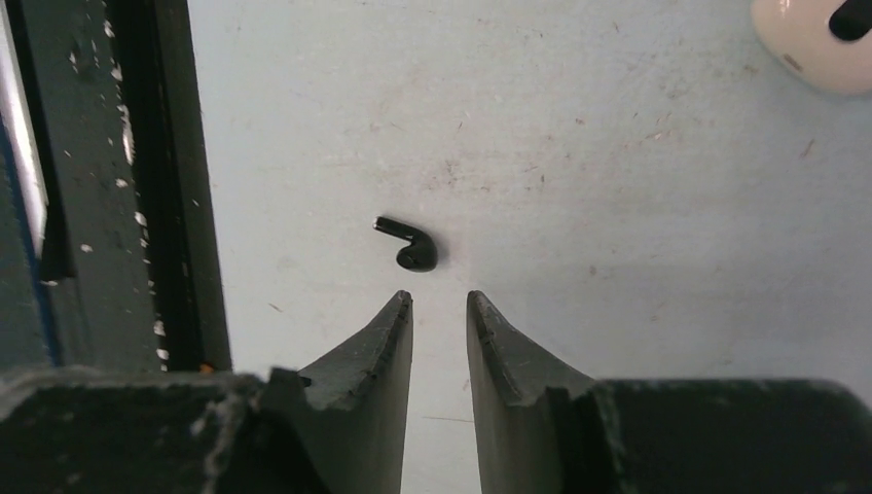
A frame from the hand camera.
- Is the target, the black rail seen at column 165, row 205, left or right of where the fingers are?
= left
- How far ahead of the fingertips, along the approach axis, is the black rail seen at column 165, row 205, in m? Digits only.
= 0.069
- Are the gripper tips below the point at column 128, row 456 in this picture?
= no
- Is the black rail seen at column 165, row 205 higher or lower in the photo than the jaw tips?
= higher
